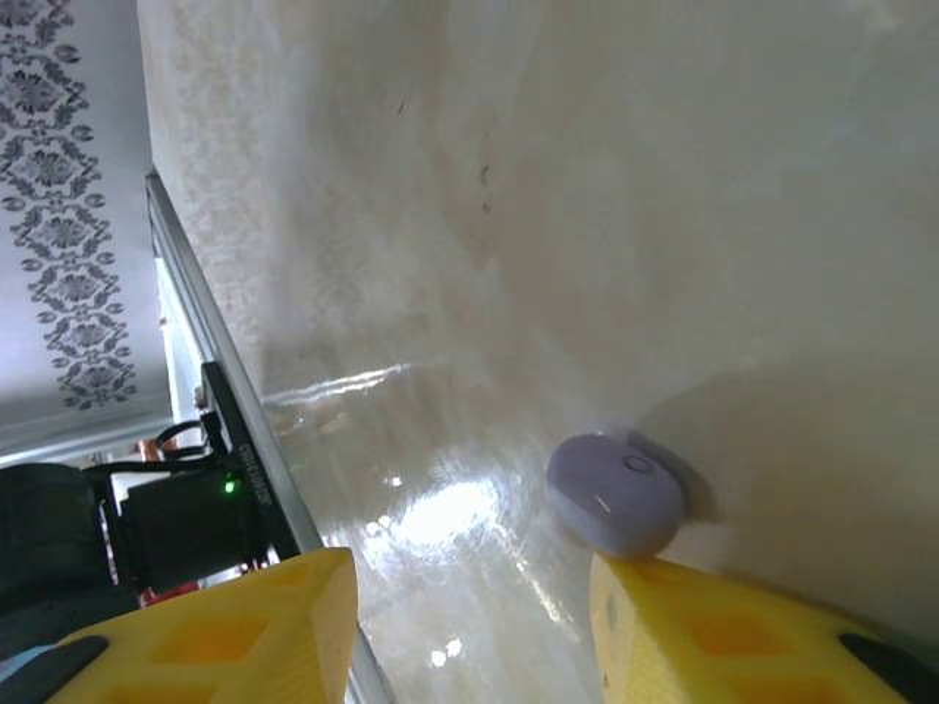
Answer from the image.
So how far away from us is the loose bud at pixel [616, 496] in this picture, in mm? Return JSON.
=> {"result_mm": 81}
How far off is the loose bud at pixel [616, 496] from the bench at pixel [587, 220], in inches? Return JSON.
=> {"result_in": 1.6}
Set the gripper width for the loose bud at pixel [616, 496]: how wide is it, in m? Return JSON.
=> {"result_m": 0.021}
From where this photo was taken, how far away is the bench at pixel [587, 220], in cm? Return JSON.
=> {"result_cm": 8.9}
